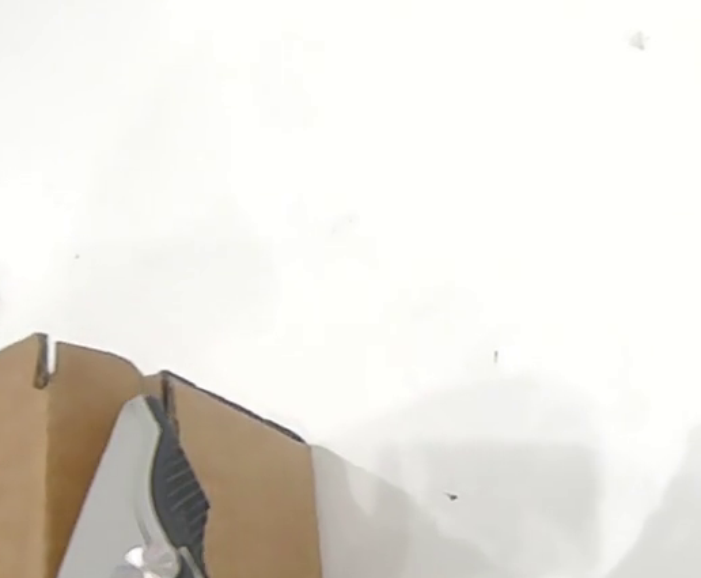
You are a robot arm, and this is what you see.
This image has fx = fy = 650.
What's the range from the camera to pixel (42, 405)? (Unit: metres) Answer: Around 0.128 m
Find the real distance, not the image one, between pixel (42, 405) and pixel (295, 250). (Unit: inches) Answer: Around 5.0 in
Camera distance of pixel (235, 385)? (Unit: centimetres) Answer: Around 22.7 cm
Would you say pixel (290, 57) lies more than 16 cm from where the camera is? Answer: Yes
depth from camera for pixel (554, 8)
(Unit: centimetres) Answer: Around 26.3 cm
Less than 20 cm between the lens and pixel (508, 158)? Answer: No
